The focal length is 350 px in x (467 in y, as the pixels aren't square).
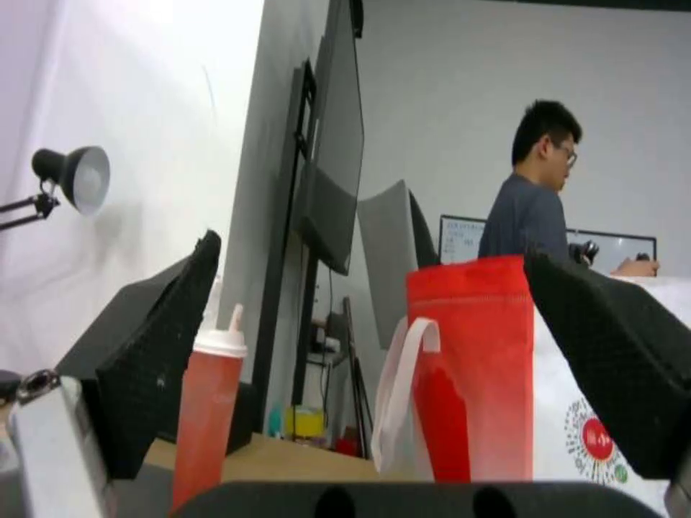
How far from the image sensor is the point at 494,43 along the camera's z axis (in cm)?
283.4

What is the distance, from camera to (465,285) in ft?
1.125

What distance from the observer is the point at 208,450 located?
1.528 ft

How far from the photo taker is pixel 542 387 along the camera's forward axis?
11.86 inches

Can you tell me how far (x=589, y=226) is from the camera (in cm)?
260.2

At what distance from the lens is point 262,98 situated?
99.0 centimetres

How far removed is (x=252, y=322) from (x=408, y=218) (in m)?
0.814

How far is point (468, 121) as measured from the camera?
2.785 metres

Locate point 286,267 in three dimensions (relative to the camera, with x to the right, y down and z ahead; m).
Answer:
(-0.204, 0.024, 1.197)

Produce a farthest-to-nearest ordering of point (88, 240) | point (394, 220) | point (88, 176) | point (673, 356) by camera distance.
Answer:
point (394, 220) > point (88, 240) > point (88, 176) > point (673, 356)

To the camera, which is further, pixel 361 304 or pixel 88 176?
pixel 361 304

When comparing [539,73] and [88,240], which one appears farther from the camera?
[539,73]

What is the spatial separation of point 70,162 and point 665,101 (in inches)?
139.73

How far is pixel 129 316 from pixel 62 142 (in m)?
1.234

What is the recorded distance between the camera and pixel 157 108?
958 millimetres

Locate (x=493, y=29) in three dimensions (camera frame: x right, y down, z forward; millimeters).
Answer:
(1203, -1411, 2856)

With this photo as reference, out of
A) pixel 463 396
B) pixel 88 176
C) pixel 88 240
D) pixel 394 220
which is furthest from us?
pixel 394 220

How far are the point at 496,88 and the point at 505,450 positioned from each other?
2929 mm

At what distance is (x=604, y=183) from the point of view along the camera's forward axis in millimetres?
2596

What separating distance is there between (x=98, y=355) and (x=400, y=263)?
66.74 inches

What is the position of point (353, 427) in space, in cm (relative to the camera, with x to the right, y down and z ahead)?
(4.9, 91.0, 251.1)

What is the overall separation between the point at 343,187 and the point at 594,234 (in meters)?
2.236

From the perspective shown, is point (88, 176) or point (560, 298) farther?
point (88, 176)
